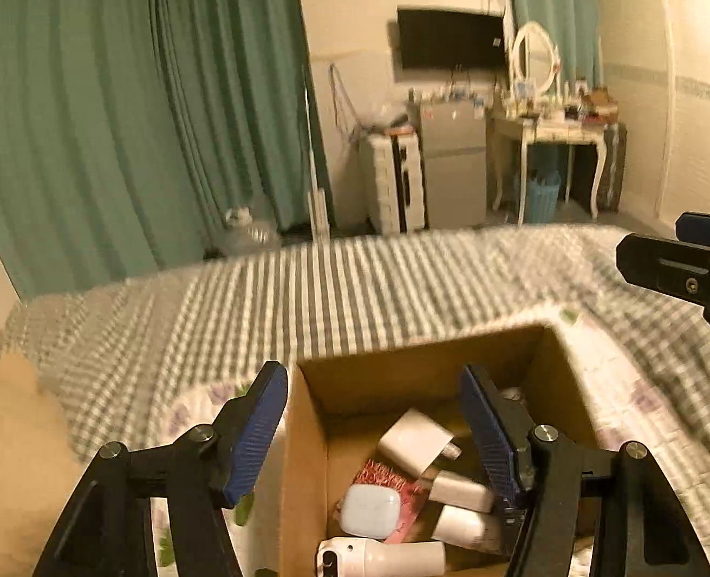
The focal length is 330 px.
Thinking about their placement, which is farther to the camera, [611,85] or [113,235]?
[611,85]

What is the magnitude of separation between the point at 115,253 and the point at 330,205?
1454 millimetres

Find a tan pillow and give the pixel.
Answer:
(0, 453)

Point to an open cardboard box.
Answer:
(310, 465)

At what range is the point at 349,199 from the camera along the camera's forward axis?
2212 millimetres

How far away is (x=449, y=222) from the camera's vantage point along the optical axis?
77.86 inches

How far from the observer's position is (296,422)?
9.22 inches

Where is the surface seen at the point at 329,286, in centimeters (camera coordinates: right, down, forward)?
(-3.7, -0.2, 47.7)

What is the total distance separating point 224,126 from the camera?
1890 mm

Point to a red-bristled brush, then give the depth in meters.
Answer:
[385,475], 0.272 meters

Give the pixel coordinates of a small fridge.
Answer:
(453,164)

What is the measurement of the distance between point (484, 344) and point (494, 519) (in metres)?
0.15

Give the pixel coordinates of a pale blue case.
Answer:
(370, 510)

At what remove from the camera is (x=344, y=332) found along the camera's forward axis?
1.356 ft

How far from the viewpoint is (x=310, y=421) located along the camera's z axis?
0.27 metres

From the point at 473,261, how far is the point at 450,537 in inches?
15.05

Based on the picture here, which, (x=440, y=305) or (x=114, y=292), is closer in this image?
(x=440, y=305)

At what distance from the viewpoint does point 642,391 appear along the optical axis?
24.9 cm

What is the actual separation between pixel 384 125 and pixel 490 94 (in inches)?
35.00

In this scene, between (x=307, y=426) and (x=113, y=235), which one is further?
(x=113, y=235)

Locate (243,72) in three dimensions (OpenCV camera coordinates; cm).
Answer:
(-72.1, -135.4, 170.6)

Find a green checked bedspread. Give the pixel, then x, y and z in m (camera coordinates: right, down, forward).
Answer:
[385,279], at (0.043, -0.012, 0.472)

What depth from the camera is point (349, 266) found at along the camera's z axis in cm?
50.5
